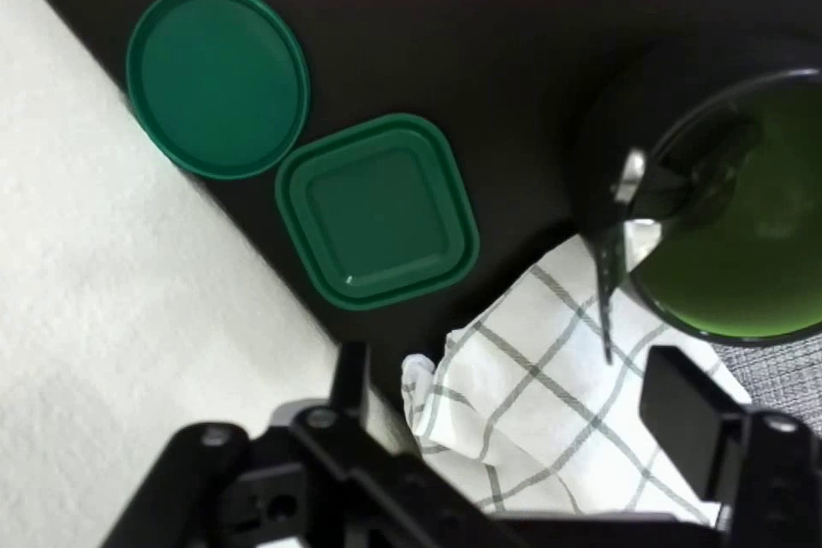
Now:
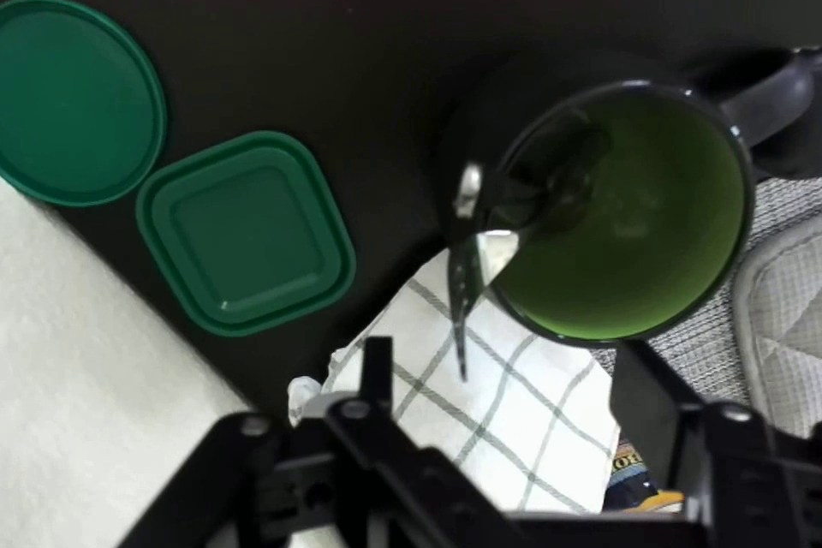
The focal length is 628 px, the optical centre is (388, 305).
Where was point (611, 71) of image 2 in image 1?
[780, 58]
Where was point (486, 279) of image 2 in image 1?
[629, 267]
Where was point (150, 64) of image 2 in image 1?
[299, 47]
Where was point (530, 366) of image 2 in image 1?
hidden
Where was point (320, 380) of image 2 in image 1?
[435, 359]
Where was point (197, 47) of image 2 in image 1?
[344, 31]
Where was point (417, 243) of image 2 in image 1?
[544, 229]
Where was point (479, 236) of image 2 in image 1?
[627, 224]
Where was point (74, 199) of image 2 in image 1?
[219, 172]
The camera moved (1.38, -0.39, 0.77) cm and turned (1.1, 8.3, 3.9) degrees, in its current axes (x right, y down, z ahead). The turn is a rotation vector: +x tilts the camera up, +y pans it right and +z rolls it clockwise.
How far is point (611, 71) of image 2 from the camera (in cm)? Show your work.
Match in image 1: (780, 58)
Lens distortion: small
With the camera's turn undone = (780, 58) rotated by (-1.1, -8.3, -3.9) degrees = (646, 68)
Shift in x = 646 − 611 = 35 px
Pixels from centre = 646 − 388 = 258 px
Depth = (focal length × move right − pixels from centre × move ahead) / shift = (628 × 1.38 − 258 × 0.77) / 35 = (866.64 − 198.66) / 35 = 667.98 / 35 = 19.1 cm
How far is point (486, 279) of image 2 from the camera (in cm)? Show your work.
Match in image 1: (629, 267)
Lens distortion: small
With the camera's turn undone = (629, 267) rotated by (-1.1, -8.3, -3.9) degrees = (527, 268)
Shift in x = 527 − 486 = 41 px
Pixels from centre = 527 − 388 = 139 px
Depth = (focal length × move right − pixels from centre × move ahead) / shift = (628 × 1.38 − 139 × 0.77) / 41 = (866.64 − 107.03) / 41 = 759.61 / 41 = 18.5 cm
